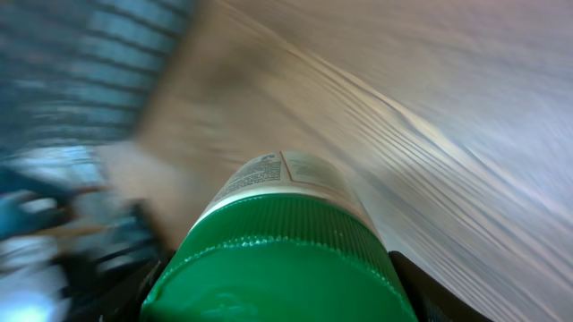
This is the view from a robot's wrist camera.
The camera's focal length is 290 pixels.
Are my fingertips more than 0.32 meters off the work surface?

No.

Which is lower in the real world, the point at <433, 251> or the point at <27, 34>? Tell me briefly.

It's the point at <433, 251>.

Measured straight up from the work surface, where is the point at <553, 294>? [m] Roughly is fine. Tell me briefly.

It's 0.00 meters up.

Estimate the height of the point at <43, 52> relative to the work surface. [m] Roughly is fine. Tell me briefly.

Its height is 0.19 meters.

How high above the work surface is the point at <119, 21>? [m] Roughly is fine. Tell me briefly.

Its height is 0.12 meters.

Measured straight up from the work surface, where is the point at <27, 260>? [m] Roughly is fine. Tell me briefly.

It's 0.19 meters up.

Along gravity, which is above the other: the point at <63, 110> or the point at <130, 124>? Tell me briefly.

It's the point at <63, 110>.

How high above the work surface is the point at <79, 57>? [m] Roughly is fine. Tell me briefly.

It's 0.15 meters up.

